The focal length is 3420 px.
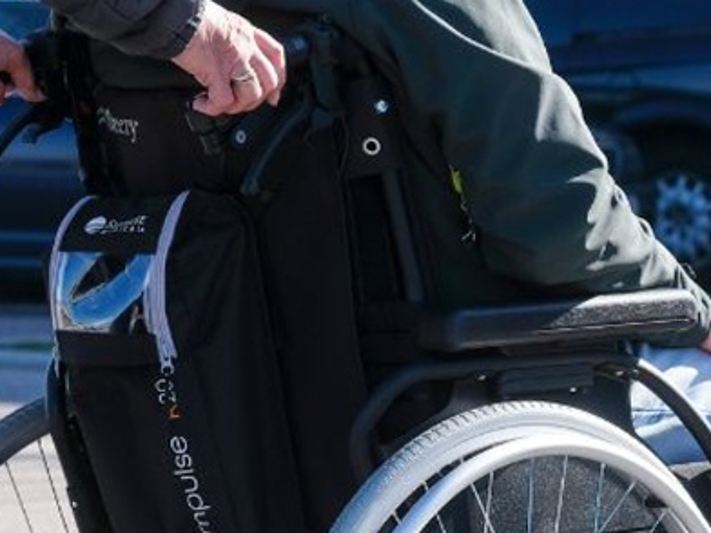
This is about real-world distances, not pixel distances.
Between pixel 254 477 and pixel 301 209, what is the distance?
288mm

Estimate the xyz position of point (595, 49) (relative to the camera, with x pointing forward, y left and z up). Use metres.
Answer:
(15.13, -1.06, 0.96)

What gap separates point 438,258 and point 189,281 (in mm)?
265

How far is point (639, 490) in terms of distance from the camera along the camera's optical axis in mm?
3729

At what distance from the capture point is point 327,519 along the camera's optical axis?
3.66m

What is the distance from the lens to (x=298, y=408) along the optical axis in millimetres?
3651

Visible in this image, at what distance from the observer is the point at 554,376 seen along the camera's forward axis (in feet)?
12.1

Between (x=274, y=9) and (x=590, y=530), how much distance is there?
654 mm

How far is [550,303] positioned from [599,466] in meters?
0.19

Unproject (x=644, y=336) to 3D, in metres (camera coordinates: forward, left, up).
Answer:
(3.77, -0.32, -0.08)

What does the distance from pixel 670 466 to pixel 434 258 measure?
1.34 ft

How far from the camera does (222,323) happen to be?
3598 millimetres

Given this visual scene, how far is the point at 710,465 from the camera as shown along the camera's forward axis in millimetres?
3790

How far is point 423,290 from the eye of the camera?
142 inches

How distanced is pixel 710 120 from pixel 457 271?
445 inches

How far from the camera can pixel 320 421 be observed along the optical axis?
3.63 m

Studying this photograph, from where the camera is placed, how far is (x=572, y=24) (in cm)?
1512

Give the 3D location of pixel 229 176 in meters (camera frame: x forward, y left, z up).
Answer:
(3.67, 0.14, 0.10)
